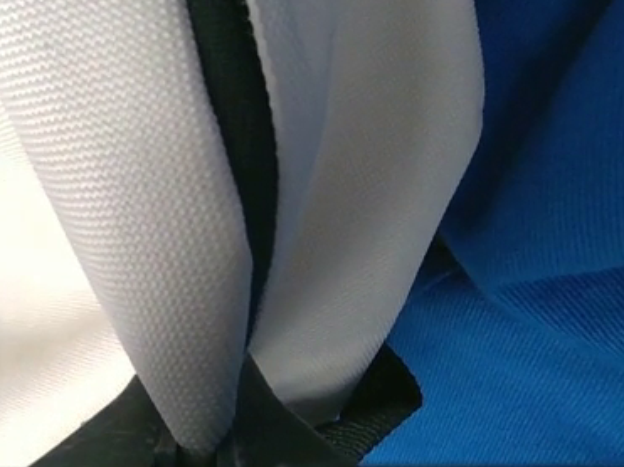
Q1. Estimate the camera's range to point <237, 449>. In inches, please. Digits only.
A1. 3.3

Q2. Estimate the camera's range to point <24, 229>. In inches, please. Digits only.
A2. 5.7

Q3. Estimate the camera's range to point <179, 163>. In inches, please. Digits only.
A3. 3.2

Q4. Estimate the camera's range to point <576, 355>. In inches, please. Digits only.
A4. 7.2

